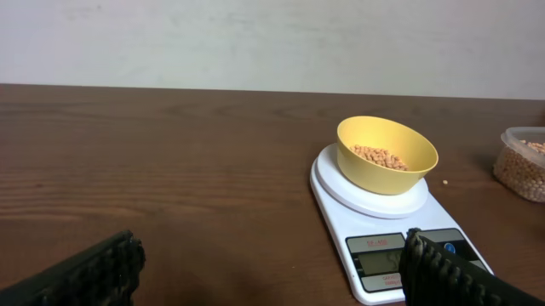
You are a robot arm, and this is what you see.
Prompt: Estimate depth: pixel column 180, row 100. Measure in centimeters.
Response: About 53.4cm.

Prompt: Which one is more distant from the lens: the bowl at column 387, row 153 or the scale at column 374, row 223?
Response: The bowl.

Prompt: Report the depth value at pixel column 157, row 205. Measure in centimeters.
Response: About 31.4cm.

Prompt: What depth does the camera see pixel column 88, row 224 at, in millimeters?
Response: About 281mm.

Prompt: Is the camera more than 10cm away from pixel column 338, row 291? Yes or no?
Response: Yes.

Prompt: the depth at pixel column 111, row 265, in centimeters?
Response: About 7.8cm.

